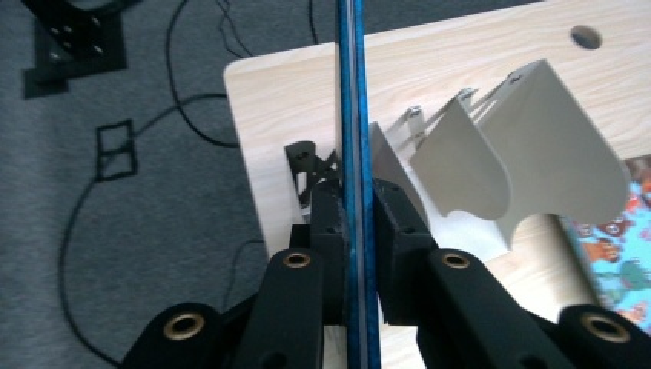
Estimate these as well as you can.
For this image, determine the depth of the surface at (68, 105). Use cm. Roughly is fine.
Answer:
113
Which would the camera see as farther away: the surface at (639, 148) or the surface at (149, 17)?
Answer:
surface at (149, 17)
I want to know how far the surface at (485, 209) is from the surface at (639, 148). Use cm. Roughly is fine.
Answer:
33
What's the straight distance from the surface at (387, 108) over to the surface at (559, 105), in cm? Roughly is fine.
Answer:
21
